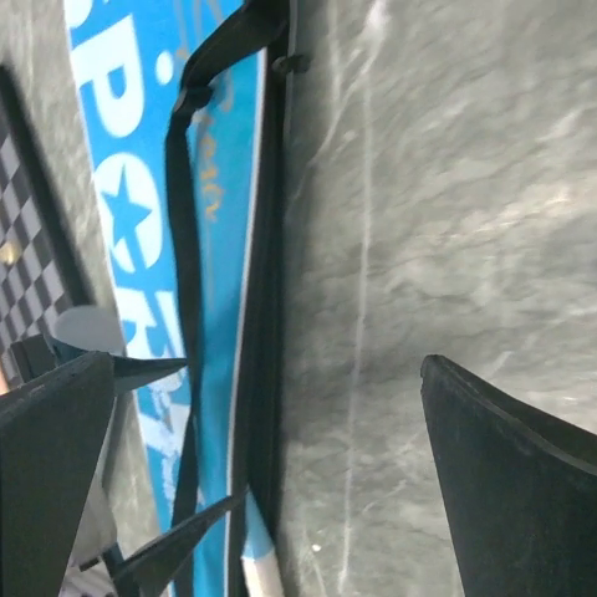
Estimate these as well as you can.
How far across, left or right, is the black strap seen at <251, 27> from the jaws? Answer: Left 0.5 inches.
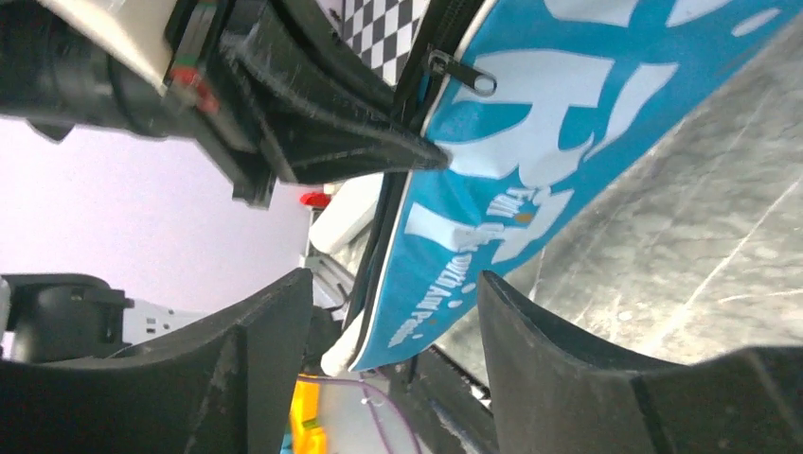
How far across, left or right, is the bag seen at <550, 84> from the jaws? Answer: Right 2.7 inches.
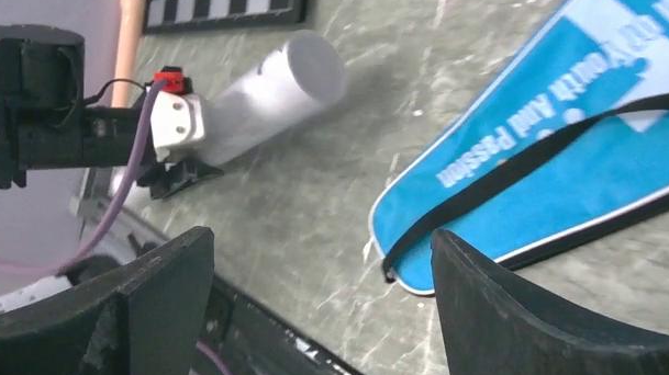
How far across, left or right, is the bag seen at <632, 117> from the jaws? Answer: Right 8.2 inches.
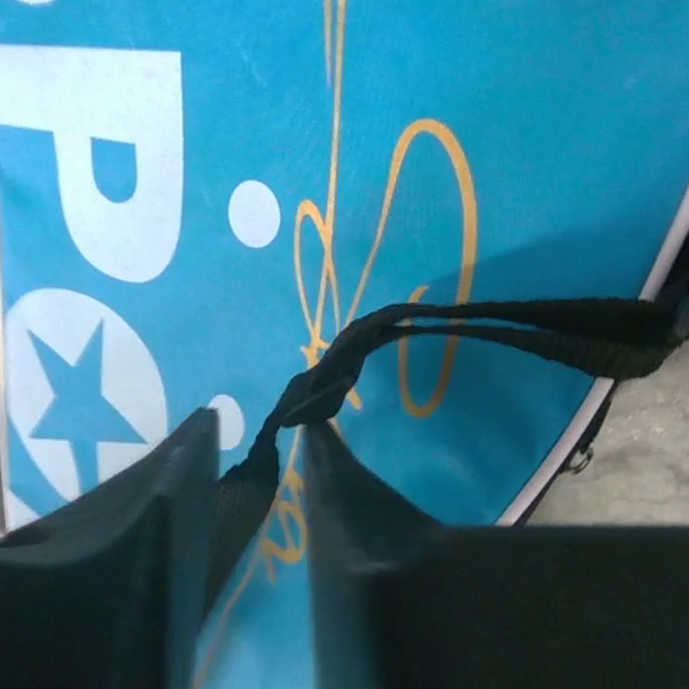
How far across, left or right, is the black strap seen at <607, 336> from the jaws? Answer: Right 2.5 inches.
